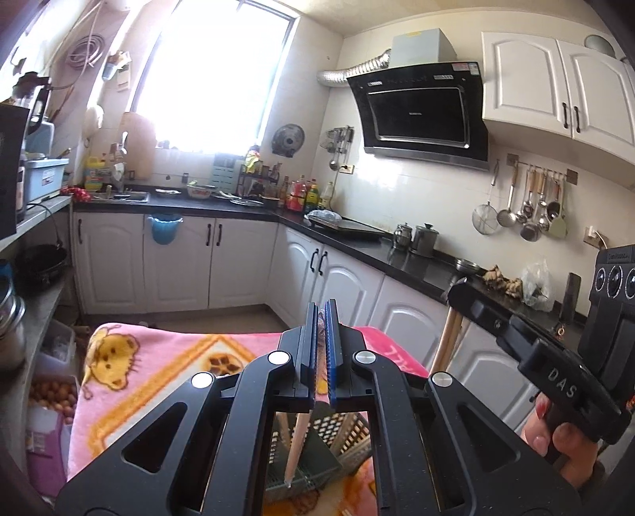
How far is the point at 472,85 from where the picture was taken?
77.7cm

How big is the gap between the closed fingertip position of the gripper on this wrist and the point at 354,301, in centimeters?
96.6

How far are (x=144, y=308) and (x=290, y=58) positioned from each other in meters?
2.252

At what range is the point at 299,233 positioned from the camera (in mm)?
1383

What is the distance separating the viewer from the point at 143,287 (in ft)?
3.616

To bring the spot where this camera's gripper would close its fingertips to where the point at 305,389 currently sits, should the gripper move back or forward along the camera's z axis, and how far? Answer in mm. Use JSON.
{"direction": "back", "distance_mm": 63}

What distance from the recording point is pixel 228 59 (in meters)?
1.433

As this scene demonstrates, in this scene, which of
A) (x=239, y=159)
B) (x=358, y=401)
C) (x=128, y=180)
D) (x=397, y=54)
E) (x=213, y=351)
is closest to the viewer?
(x=358, y=401)

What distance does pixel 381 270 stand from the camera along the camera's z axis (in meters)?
0.945

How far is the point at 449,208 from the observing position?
1231mm

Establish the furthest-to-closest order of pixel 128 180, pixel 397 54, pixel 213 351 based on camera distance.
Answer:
pixel 128 180 → pixel 397 54 → pixel 213 351

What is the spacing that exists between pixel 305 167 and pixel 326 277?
124.9 cm

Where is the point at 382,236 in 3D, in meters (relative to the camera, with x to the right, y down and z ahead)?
(0.405, -0.102, 1.476)

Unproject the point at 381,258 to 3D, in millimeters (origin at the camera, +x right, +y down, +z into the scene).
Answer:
(268, 20, 990)

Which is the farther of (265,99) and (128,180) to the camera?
(265,99)

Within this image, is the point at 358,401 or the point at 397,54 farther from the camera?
the point at 397,54

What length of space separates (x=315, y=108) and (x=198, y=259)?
5.448 feet

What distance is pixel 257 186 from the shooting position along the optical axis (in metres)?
1.788

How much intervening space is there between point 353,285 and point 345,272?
0.077 meters

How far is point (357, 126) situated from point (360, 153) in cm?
26.1

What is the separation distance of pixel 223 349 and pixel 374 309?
2.152 feet

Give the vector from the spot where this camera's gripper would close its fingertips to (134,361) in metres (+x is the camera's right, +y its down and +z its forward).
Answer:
(-0.375, 0.188, 0.232)

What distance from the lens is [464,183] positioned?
1150 mm

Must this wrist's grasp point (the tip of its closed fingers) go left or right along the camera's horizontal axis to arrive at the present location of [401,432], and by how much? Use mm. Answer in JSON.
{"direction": "right", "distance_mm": 21}

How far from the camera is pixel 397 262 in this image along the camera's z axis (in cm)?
96.4

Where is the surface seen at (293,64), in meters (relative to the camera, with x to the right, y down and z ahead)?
(-0.214, -1.679, 1.691)
